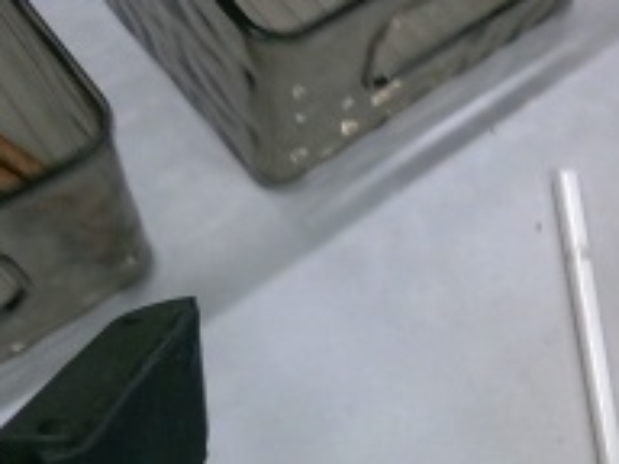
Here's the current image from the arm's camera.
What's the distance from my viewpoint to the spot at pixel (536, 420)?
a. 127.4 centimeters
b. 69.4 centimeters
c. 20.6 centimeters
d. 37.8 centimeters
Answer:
c
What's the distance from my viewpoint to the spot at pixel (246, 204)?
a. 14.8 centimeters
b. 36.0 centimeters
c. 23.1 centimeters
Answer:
c
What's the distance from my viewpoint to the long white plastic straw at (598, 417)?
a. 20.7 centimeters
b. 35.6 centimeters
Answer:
a
